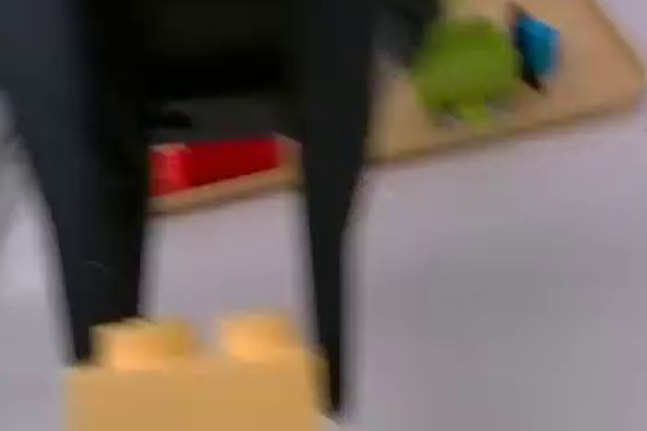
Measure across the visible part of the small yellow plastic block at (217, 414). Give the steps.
True span ≈ 3.5 cm
Edge pixels: (67, 424), (317, 408)
Span in the image = √((317 - 67)² + (424 - 408)²) = 251 px
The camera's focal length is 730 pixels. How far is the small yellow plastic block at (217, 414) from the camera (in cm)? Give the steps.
Distance from the camera = focal length × true span / span in the image = 730 × 3.5 / 251 = 10.2 cm
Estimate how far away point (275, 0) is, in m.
0.14
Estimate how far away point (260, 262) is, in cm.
42.5
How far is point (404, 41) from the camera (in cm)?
17.1
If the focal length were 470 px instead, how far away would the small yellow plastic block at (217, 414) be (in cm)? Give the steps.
Distance from the camera = focal length × true span / span in the image = 470 × 3.5 / 251 = 6.6 cm
